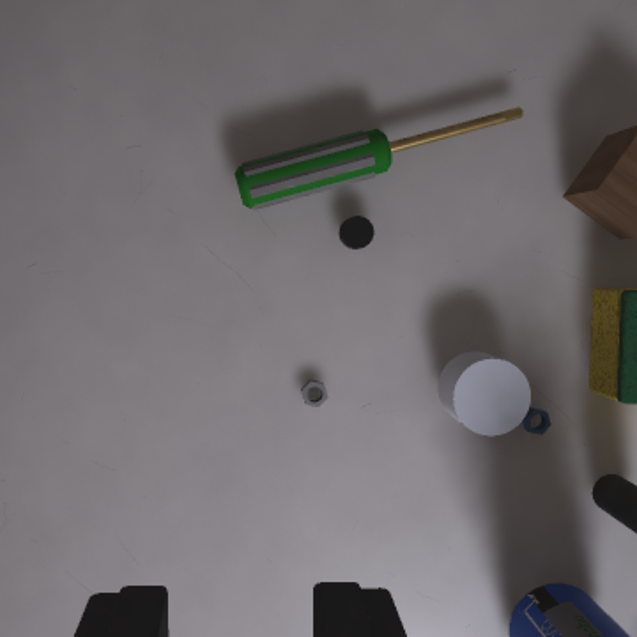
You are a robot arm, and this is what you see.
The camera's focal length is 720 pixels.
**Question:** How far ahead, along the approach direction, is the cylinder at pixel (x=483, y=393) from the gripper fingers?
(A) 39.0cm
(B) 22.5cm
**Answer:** (B)

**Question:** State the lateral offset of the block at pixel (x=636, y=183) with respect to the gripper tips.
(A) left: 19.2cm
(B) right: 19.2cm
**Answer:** (B)

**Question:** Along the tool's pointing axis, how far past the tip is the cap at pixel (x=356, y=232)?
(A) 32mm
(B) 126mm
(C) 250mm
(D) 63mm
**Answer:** (C)

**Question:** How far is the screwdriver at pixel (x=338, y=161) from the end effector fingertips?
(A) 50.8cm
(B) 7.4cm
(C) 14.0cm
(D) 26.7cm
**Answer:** (D)

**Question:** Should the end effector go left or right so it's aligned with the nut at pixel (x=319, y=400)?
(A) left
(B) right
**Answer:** (B)

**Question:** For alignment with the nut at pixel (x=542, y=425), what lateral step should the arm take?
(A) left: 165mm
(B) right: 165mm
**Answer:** (B)

